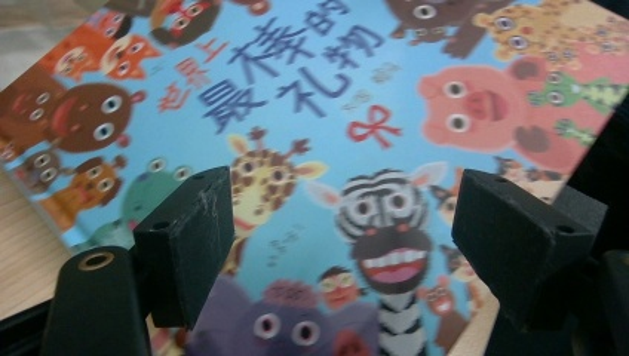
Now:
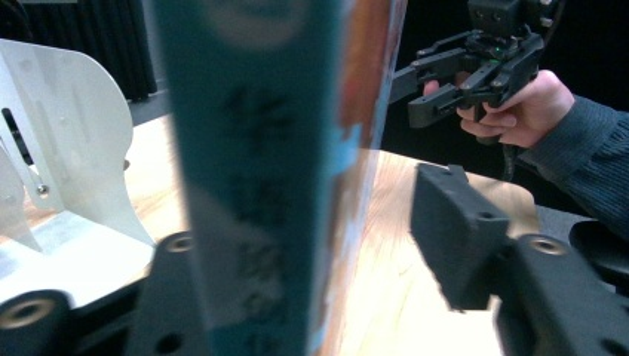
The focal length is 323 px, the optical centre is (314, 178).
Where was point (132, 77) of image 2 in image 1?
out of view
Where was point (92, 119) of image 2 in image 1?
out of view
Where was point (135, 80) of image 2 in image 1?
out of view
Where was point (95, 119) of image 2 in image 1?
out of view
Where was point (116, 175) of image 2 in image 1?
out of view
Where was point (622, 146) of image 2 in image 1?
out of view
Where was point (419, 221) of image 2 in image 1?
on the gripper
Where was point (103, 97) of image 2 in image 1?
out of view
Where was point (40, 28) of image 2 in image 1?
out of view
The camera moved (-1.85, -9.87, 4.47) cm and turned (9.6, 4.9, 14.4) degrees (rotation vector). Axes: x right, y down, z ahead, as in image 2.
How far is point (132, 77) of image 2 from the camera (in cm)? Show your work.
Match in image 1: out of view, so can't triangulate
Depth ≈ 211.1 cm
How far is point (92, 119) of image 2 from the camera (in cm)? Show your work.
Match in image 1: out of view, so can't triangulate
Depth ≈ 25.3 cm
